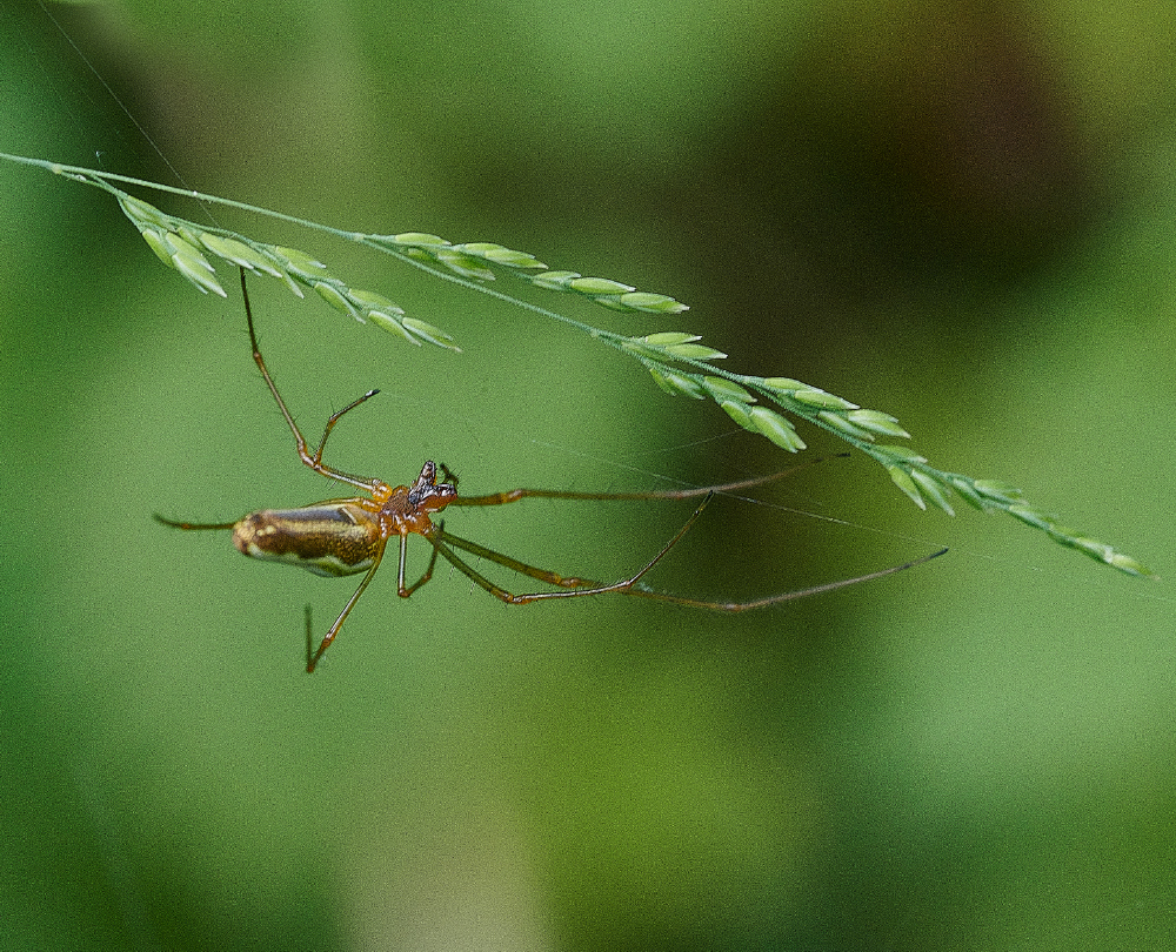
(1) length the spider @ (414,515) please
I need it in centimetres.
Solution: 3.2
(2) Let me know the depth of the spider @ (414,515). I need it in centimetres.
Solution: 4.7
